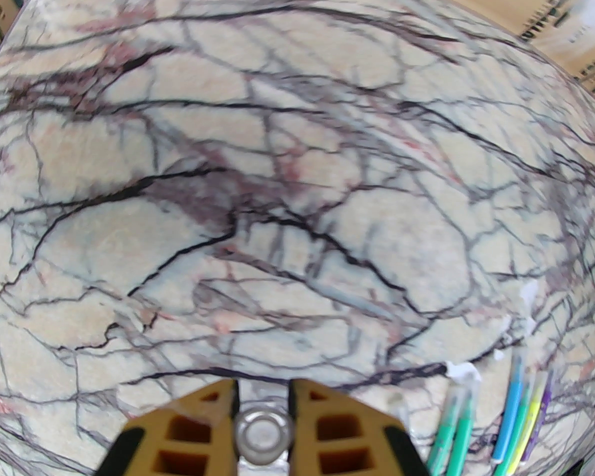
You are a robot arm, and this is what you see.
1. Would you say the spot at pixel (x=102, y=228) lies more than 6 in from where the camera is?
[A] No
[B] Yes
[B] Yes
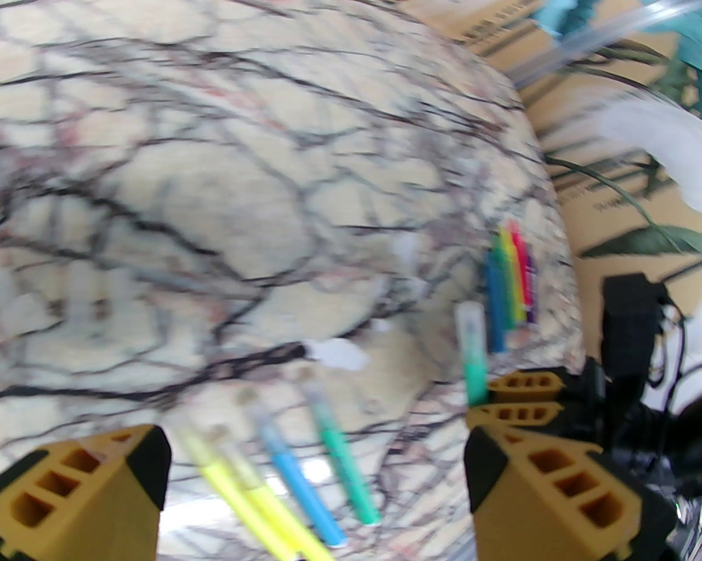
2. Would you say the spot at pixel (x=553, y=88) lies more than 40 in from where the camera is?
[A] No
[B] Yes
[A] No
